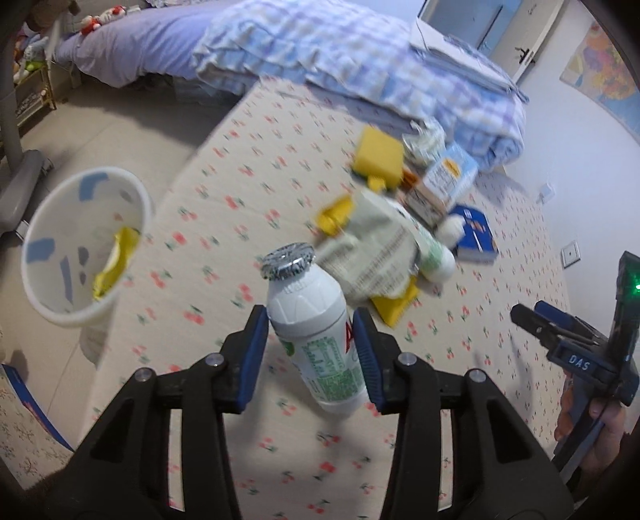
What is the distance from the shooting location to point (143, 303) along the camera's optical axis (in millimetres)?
157

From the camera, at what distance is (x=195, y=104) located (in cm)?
76.5

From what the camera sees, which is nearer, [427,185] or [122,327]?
[122,327]

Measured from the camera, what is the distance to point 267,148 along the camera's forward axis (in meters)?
0.272

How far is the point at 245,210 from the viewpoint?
22.3 centimetres

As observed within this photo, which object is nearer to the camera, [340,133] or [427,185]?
[427,185]

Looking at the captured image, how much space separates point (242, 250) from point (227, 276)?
0.087 feet

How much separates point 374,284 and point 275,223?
10.4 centimetres

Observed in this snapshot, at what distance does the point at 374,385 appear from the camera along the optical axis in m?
0.072

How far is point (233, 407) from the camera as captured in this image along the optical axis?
6.1cm

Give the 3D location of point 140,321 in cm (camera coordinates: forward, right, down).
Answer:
(15.0, -13.0, 5.3)

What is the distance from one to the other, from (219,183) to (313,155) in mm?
120

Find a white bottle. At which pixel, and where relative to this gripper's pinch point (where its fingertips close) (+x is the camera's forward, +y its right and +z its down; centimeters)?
(315, 340), offset (-2.8, 0.3, 0.4)

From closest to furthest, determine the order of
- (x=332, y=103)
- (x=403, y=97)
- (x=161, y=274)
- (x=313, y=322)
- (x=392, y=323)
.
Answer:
(x=313, y=322) < (x=161, y=274) < (x=392, y=323) < (x=403, y=97) < (x=332, y=103)

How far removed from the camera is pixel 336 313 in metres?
0.101

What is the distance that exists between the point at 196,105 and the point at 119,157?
0.372 metres

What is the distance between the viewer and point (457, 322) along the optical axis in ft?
0.735

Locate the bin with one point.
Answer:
[85, 248]

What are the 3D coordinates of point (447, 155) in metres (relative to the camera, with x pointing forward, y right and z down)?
(0.264, 0.177, -0.125)
